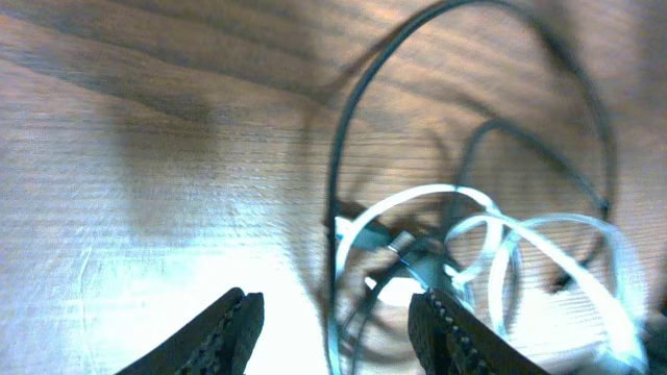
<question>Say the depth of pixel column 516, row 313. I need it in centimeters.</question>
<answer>Its depth is about 22.7 centimeters.</answer>
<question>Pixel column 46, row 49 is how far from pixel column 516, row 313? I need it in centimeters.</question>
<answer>I'd say 28.0 centimeters.</answer>
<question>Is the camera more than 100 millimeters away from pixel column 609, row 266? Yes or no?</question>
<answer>Yes</answer>
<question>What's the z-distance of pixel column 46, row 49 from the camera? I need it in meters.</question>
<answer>0.111 meters.</answer>
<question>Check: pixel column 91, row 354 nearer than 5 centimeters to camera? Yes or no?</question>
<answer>No</answer>
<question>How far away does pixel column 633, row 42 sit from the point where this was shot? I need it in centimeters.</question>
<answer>Depth: 22.5 centimeters.</answer>
